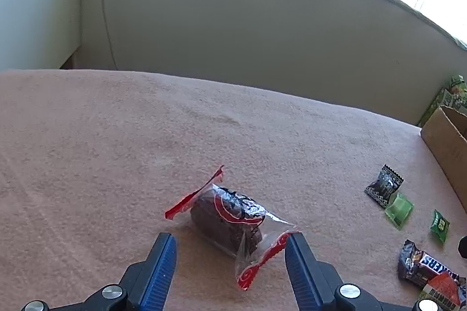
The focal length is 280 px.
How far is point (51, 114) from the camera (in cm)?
22.1
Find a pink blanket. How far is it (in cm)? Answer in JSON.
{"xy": [48, 184], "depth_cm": 17.2}
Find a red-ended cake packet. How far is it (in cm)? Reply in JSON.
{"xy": [230, 219], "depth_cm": 15.8}
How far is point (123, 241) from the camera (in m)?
0.161
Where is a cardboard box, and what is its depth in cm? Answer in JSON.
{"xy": [458, 143], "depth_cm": 28.1}
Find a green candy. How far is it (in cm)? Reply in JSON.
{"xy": [401, 207], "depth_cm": 23.7}
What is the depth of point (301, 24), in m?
0.619
